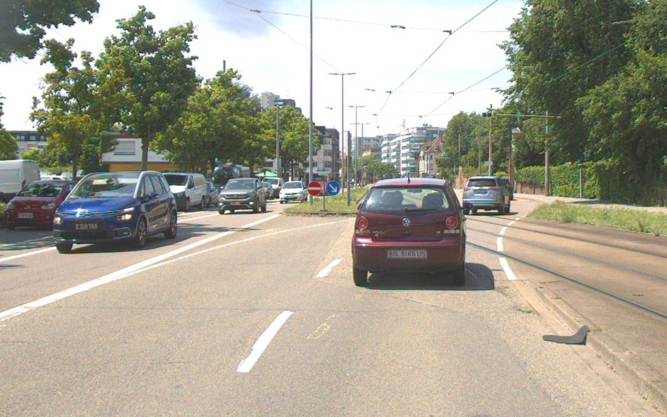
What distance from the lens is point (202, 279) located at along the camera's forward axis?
41.3ft

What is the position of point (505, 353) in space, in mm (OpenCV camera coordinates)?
(1500, 1205, 7123)

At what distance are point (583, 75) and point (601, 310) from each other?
148 ft

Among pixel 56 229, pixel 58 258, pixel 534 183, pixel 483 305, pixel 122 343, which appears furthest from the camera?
pixel 534 183

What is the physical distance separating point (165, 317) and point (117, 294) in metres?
2.02

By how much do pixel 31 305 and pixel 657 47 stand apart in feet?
125

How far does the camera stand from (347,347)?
757cm

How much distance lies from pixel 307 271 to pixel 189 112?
41628mm

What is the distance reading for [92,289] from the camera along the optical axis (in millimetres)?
11499

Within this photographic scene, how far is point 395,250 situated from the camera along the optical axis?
424 inches

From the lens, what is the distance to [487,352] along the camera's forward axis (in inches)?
284

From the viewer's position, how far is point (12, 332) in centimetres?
846

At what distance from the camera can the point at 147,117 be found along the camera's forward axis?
4290 centimetres

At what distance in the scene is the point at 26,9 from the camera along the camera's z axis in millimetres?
24545

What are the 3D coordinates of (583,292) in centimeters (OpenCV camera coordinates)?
(319, 102, 1031)

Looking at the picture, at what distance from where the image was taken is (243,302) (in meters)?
10.2

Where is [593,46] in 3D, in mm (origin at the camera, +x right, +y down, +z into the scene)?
(13869, -8251, 42750)

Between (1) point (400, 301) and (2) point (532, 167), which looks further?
(2) point (532, 167)

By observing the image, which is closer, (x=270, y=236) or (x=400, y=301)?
(x=400, y=301)

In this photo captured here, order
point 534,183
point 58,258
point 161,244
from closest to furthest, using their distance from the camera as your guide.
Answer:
1. point 58,258
2. point 161,244
3. point 534,183

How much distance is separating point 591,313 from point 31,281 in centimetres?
840

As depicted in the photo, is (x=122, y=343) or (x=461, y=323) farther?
(x=461, y=323)

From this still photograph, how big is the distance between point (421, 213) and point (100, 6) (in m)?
17.3
